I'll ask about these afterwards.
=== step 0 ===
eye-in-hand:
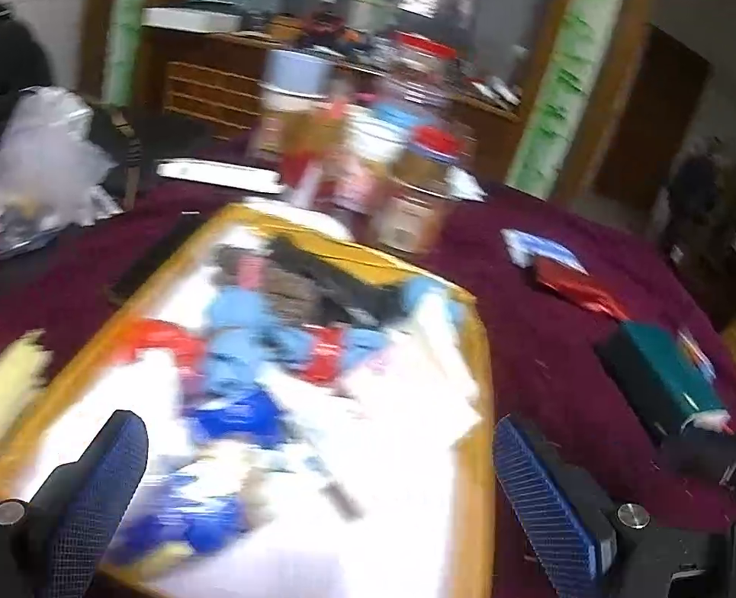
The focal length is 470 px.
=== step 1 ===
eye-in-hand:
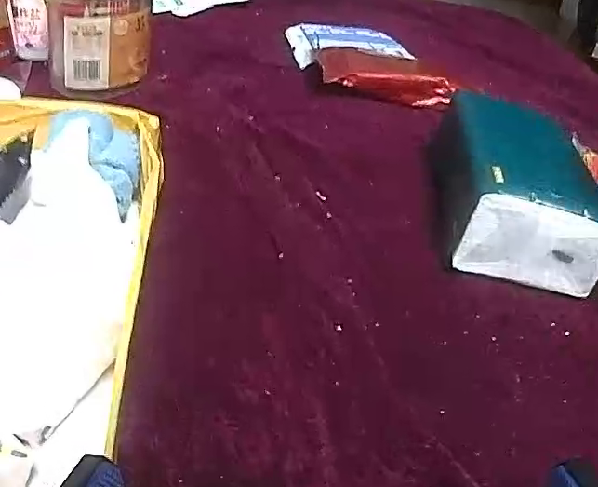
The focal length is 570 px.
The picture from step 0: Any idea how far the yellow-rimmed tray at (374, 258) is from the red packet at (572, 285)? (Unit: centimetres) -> 29.4cm
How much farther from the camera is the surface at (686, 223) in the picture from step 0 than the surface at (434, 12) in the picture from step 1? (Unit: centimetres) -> 227.3cm
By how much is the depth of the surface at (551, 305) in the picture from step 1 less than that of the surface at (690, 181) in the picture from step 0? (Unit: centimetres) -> 243.6cm
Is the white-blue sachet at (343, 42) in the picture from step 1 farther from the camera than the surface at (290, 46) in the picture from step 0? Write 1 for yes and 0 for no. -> 0
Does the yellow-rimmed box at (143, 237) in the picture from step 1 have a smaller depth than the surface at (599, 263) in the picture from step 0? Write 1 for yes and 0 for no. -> 1
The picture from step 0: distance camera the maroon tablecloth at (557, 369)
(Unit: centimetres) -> 43.2cm
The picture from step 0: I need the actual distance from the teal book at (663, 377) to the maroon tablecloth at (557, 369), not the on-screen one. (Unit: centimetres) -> 11.2cm
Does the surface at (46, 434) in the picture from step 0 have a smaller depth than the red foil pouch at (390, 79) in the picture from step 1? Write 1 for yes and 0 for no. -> 1
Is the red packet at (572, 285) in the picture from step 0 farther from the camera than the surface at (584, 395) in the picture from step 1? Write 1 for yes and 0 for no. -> 1
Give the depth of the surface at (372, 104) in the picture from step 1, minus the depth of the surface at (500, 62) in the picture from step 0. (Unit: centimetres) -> -87.7cm
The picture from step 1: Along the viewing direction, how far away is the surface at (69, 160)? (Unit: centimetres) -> 24.8cm
